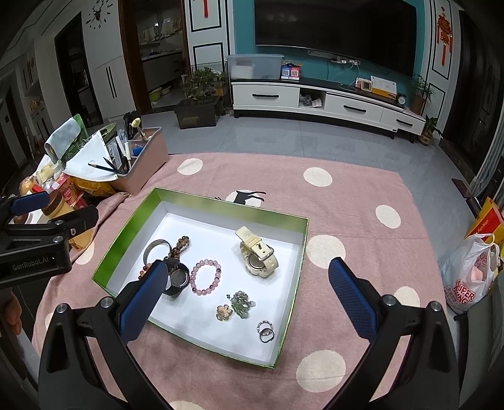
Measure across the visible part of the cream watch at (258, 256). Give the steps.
Real span: about 7.4 cm
Opposite edges: (250, 230), (266, 277)
Apparent span = sqrt((266 - 250)^2 + (277 - 230)^2) = 50 px
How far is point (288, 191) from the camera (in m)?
0.41
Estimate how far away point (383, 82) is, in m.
1.34
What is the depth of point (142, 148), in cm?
44.8
